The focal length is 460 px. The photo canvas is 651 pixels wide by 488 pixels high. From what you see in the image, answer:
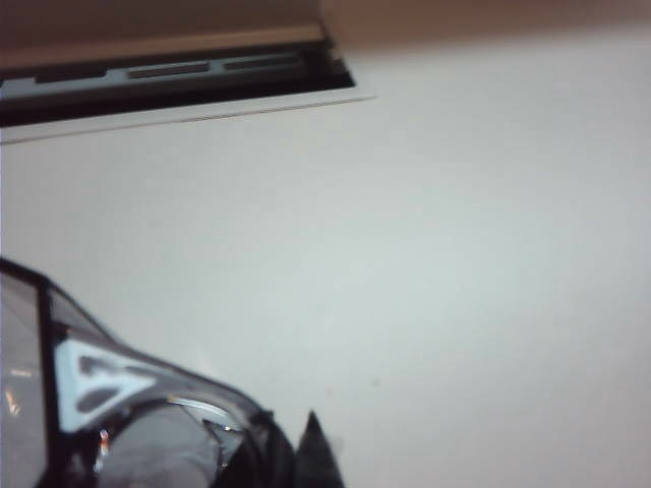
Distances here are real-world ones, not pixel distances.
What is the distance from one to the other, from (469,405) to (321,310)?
85 mm

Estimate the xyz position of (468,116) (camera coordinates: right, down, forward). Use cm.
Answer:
(10.2, -9.8, 35.1)

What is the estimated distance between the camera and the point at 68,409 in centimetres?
17.0

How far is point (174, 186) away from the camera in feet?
0.938

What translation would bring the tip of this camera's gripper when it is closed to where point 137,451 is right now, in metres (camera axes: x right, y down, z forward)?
(-0.061, 0.037, 0.072)

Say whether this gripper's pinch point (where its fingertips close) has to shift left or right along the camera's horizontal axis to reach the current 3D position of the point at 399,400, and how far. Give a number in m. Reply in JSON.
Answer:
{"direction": "right", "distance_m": 0.040}

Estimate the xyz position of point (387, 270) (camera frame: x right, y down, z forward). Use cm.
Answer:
(3.0, 1.5, 26.1)

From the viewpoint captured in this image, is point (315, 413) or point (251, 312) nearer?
point (315, 413)

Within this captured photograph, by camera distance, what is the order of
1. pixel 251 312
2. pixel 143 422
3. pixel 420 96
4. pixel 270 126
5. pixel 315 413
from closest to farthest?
pixel 143 422, pixel 315 413, pixel 251 312, pixel 270 126, pixel 420 96

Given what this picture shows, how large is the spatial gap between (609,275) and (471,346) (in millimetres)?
103

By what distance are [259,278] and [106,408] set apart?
0.330ft

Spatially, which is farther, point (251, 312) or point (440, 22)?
point (440, 22)

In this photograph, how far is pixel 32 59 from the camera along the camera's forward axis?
35.1 centimetres

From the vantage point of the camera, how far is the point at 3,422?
16.3 cm

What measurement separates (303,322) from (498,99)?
0.820ft

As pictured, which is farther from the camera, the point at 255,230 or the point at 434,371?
the point at 255,230

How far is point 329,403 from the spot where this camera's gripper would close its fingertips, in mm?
125

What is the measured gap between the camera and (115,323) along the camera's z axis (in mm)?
230

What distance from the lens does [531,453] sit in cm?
20.8

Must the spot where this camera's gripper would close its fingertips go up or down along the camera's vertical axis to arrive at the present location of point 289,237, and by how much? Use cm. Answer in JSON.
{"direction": "up", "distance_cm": 4.3}

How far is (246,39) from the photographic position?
39.1cm

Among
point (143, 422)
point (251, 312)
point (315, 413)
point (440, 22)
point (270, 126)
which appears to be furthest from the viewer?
point (440, 22)

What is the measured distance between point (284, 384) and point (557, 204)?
211mm

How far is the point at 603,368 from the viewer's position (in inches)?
9.29

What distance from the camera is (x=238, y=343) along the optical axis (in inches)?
8.99

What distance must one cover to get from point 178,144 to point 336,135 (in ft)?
0.351

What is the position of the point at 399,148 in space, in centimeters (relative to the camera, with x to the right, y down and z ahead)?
(4.6, -6.8, 32.3)
